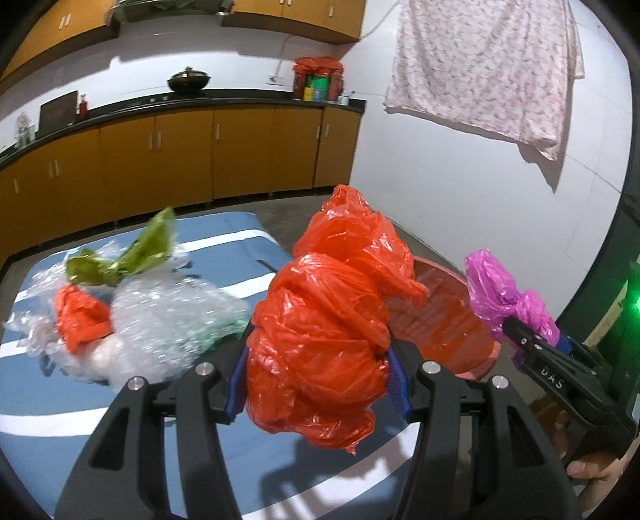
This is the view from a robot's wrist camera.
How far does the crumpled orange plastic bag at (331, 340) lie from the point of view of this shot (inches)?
3.4in.
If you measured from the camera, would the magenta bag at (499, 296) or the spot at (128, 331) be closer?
The spot at (128, 331).
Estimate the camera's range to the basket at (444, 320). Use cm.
43.6cm.
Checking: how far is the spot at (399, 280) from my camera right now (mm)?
106mm.
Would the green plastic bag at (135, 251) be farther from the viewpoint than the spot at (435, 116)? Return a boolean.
False
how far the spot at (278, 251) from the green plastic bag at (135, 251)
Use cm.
22.7cm.
